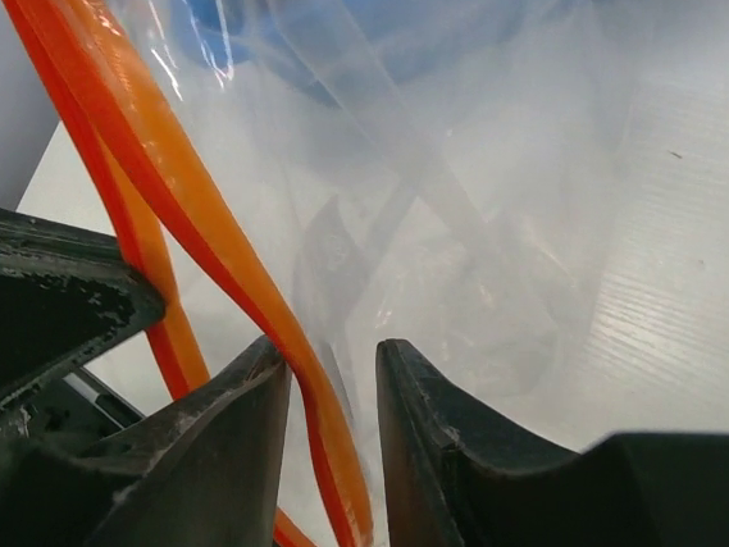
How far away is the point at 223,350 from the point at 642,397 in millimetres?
268

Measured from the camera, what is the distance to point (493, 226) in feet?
1.118

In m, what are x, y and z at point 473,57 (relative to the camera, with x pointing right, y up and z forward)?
(0.072, 0.143, 0.370)

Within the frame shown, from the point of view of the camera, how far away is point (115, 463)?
0.066 m

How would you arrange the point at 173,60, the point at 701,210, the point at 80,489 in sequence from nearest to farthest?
1. the point at 80,489
2. the point at 701,210
3. the point at 173,60

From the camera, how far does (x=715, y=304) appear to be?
0.947ft

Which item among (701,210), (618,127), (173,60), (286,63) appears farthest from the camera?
(173,60)

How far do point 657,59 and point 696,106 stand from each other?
1.45 inches

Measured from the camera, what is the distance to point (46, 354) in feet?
0.392

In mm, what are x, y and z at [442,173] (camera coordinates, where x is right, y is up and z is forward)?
(50, 64, 361)

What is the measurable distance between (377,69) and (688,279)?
24.0 cm

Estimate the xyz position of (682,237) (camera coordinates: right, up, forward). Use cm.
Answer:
(16.9, 1.9, 30.1)

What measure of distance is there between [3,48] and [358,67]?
13.84 inches

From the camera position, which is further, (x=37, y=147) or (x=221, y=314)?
(x=37, y=147)

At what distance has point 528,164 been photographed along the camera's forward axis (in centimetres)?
34.1

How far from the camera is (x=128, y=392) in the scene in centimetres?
42.1

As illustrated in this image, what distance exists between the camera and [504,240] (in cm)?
33.7

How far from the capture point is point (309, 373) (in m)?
0.128

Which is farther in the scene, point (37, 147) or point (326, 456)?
point (37, 147)

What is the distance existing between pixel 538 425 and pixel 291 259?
0.194m

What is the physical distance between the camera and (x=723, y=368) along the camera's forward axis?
11.07 inches

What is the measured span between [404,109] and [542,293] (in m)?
0.157

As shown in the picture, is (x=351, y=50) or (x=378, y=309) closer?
(x=378, y=309)
